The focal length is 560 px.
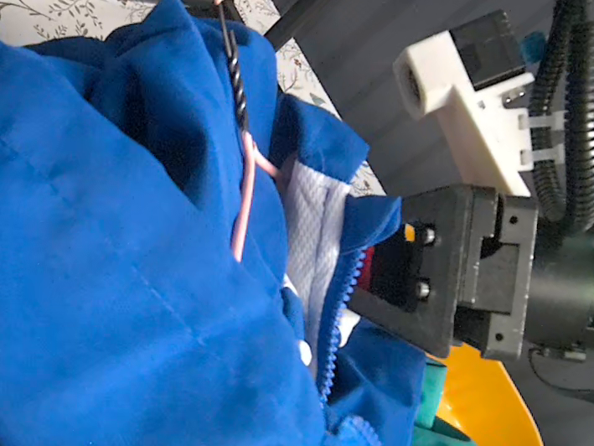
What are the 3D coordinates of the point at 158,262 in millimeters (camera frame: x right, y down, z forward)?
(-31, 8, 121)

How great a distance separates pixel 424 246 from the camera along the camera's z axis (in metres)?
0.266

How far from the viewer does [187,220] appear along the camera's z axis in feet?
0.425

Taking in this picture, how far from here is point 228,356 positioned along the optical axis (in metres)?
0.124

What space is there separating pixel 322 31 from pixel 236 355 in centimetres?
79.1

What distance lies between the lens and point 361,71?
847mm

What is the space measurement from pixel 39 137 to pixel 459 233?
0.187 meters

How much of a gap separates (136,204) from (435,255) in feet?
0.547

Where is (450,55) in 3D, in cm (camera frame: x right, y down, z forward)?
(6.6, -7.3, 30.0)

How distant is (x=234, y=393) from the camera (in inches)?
4.70

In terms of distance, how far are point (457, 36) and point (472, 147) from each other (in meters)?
0.049

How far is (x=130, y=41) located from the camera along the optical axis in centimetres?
17.4

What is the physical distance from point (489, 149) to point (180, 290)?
21.1 cm

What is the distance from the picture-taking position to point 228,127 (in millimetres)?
175

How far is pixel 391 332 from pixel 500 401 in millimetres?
396

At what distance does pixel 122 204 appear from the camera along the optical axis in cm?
12.0

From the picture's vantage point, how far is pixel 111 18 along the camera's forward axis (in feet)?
1.689

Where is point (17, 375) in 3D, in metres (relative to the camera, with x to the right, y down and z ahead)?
(-0.051, 0.026, 0.093)
